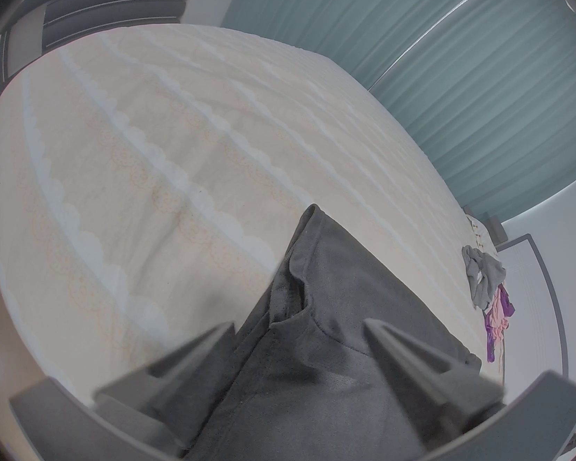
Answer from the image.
Question: How far does the spot at column 447, row 323 lie from the point of view of this shot?
(A) 41.0 cm
(B) 23.1 cm
(C) 72.8 cm
(D) 129.1 cm
Answer: (B) 23.1 cm

Question: How far into the scene is the spot at column 403, row 109, counting from the camera?
(A) 110.1 cm
(B) 51.6 cm
(C) 75.4 cm
(D) 161.0 cm
Answer: (A) 110.1 cm

Question: Depth ordering question: the spot at column 297, row 172 in front of the spot at column 373, row 129 relative to the camera?
(A) Yes
(B) No
Answer: (A) Yes

